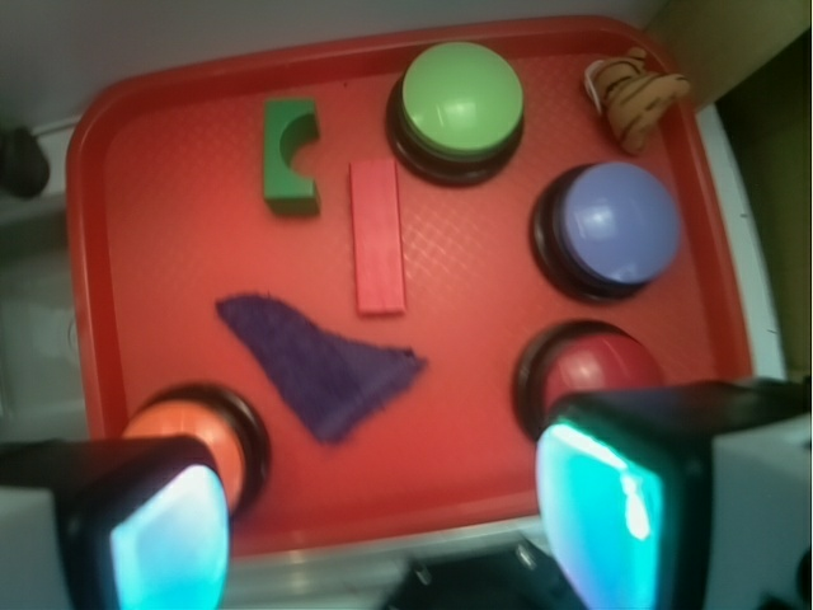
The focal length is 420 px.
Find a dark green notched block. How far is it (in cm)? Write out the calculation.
Pixel: (288, 159)
Edge pixels: (290, 98), (290, 215)
Apparent span = 215 - 98 = 117 px
Actual span: about 6.8 cm
Distance from the camera = focal length * actual span / apparent span = 420 * 6.8 / 117 = 24.4 cm
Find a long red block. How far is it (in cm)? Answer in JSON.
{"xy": [379, 238], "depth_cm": 24.7}
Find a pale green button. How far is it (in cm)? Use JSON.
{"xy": [463, 98], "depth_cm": 23.8}
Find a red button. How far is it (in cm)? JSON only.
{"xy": [597, 369], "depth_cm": 22.3}
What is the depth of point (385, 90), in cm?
27.1
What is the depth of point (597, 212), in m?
0.23
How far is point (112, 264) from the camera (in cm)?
25.7
